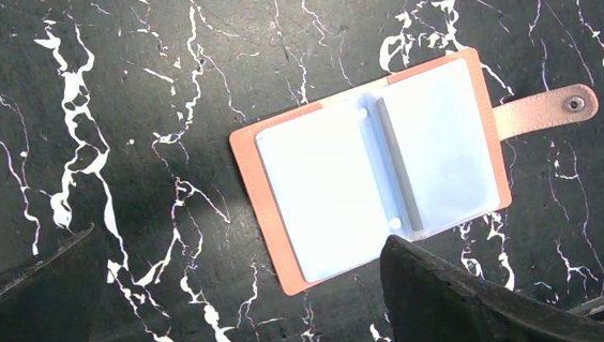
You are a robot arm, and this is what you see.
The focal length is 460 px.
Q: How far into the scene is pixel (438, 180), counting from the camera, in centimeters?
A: 28.8 cm
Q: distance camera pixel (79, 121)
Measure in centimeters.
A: 25.1 cm
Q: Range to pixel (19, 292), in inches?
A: 3.4 in
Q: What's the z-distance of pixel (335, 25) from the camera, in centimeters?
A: 27.7 cm
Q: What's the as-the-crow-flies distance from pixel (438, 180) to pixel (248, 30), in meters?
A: 0.143 m
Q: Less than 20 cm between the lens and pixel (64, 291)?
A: yes
